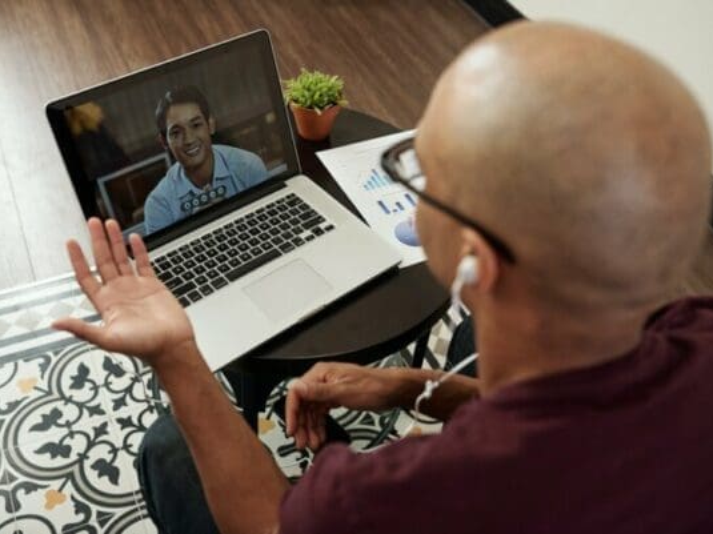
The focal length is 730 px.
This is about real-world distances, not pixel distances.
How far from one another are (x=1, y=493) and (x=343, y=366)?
846mm

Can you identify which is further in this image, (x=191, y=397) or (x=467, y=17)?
(x=467, y=17)

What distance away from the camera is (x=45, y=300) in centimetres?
181

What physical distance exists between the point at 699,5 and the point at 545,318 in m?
1.78

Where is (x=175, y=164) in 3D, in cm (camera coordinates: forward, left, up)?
(113, 28, 16)

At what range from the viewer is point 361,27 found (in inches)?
112

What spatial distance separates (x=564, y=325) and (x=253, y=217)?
70cm

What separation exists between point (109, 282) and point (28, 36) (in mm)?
2023

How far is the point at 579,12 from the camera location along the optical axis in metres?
2.47

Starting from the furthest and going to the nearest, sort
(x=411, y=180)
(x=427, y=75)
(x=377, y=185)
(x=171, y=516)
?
(x=427, y=75)
(x=377, y=185)
(x=171, y=516)
(x=411, y=180)

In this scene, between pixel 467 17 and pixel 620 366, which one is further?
pixel 467 17

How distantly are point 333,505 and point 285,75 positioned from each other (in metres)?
2.12

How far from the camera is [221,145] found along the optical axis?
1.17 metres

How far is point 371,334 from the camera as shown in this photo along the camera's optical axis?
1.09 metres

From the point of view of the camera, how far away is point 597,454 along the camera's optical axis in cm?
59

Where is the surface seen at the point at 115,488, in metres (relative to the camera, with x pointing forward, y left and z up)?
(1.49, 0.49, -0.45)

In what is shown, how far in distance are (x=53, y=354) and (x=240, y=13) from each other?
5.35ft

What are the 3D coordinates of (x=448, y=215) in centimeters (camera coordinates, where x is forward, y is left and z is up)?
(63, -8, 5)

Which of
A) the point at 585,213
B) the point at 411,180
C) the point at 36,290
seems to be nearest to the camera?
the point at 585,213

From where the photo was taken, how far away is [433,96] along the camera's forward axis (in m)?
0.65

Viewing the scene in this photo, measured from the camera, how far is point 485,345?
70 centimetres

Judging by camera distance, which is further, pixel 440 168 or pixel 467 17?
pixel 467 17

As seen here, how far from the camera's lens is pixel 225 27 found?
2723mm
